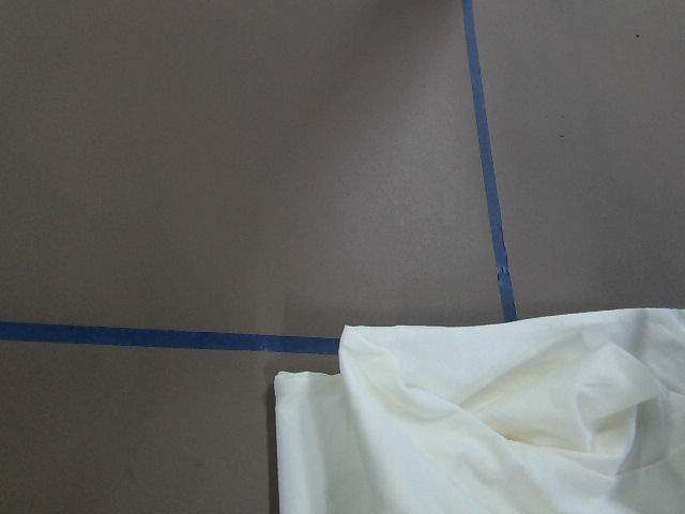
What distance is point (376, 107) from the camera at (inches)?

15.1in.

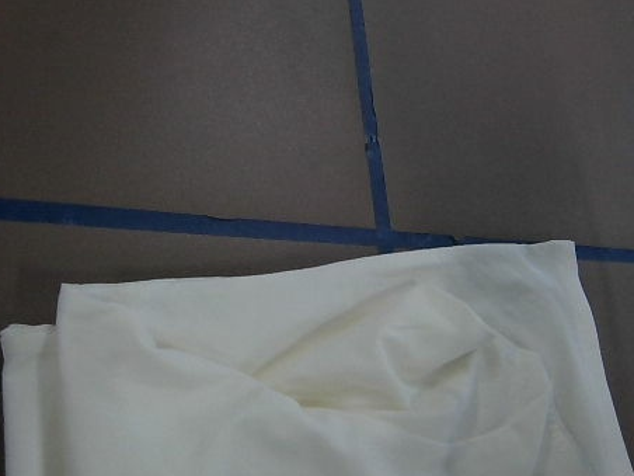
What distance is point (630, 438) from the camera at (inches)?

16.0in.

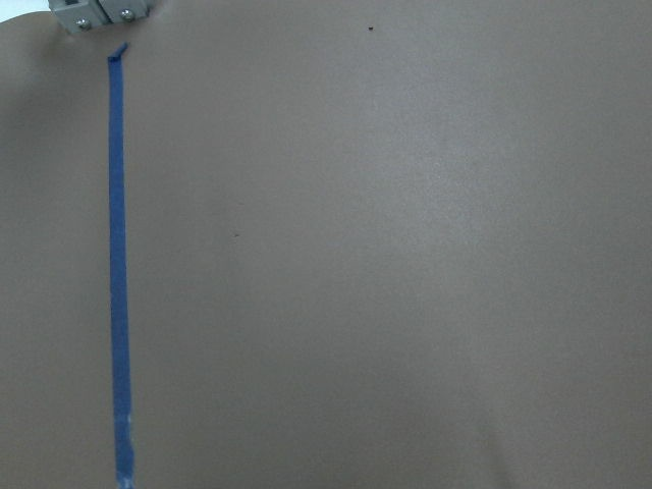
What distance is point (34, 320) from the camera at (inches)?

10.9in.

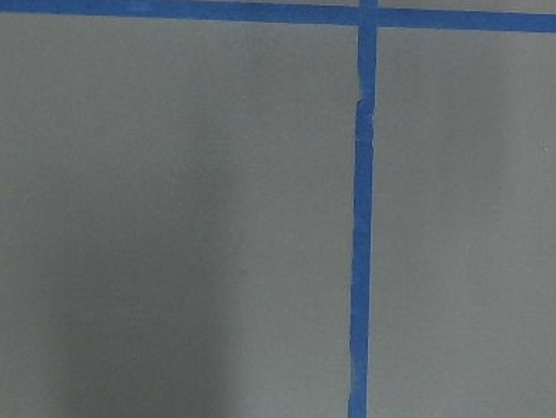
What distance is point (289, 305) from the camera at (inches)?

13.8in.

